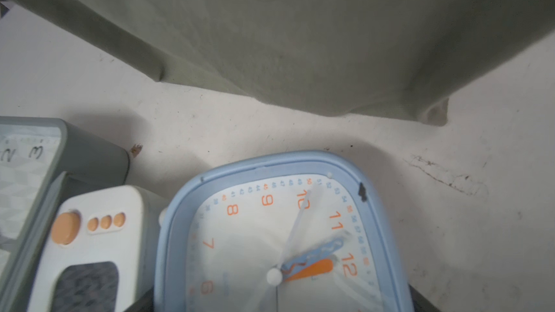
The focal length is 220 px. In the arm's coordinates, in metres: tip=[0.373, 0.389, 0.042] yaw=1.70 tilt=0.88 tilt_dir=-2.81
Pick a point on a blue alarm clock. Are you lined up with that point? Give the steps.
Blue alarm clock: pixel (279, 254)
Going straight down, the gripper lands at: (263, 292)
Offset right in the image ~ 0.010 m
Offset up in the image ~ 0.015 m
Image right, in the arm's axes = (cos(yaw), sin(yaw)) = (cos(1.70), sin(1.70)) = (-0.129, 0.992)
Image up, in the arm's axes = (-sin(yaw), cos(yaw)) = (-0.992, -0.129)
Move = offset right * image right + offset up * image up = 0.010 * (-0.129, 0.992) + 0.015 * (-0.992, -0.129) = (-0.016, 0.008) m
New position = tip + move = (0.373, 0.389) + (-0.016, 0.008) = (0.357, 0.397) m
Distance to move = sqrt((-0.016)**2 + 0.008**2) = 0.018 m
Lined up (within 0.02 m)? 0.018 < 0.02, so yes
